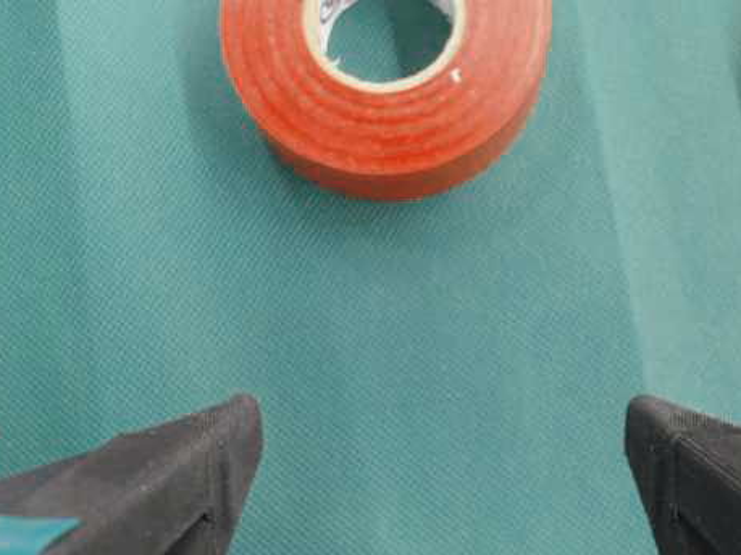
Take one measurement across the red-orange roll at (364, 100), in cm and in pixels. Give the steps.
Physical size ~ 6.6 cm
Edge pixels: (241, 100), (536, 100)
Apparent size = 536 - 241 = 295 px
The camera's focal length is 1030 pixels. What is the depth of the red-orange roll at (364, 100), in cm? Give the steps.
Distance from the camera = focal length * physical size / apparent size = 1030 * 6.6 / 295 = 23.0 cm
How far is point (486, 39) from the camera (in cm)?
22.6
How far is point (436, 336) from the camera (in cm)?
23.6
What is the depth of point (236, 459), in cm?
15.6
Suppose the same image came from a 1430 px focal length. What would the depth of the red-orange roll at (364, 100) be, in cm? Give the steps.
Distance from the camera = focal length * physical size / apparent size = 1430 * 6.6 / 295 = 32.0 cm
